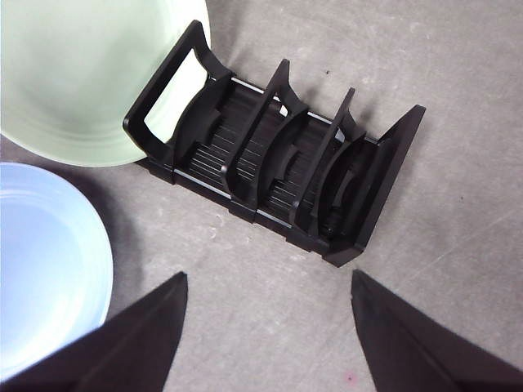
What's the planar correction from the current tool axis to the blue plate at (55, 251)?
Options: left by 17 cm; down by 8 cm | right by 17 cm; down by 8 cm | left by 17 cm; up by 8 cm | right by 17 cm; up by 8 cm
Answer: left by 17 cm; down by 8 cm
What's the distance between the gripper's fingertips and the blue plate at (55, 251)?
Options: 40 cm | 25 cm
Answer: 25 cm
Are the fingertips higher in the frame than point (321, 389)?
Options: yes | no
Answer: yes
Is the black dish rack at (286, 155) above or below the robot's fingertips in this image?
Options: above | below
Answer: above
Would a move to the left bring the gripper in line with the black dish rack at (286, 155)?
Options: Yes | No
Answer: No
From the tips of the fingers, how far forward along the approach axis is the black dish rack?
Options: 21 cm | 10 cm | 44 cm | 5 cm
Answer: 21 cm
